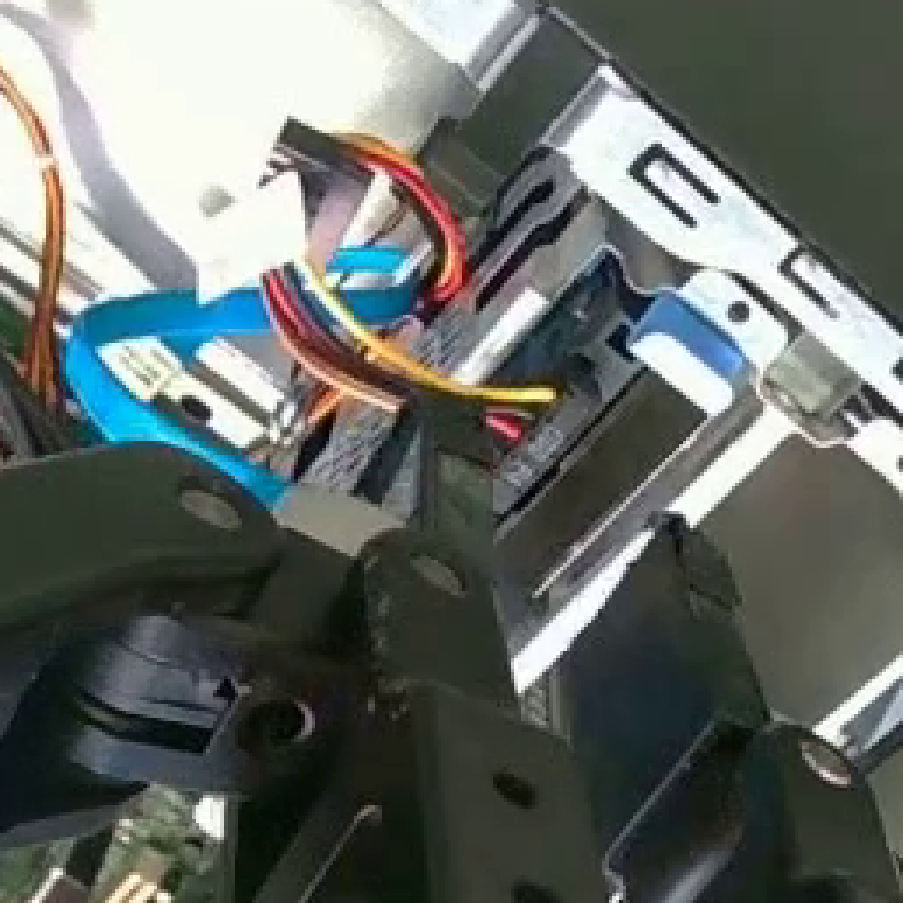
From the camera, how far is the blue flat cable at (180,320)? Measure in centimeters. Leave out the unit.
23.5
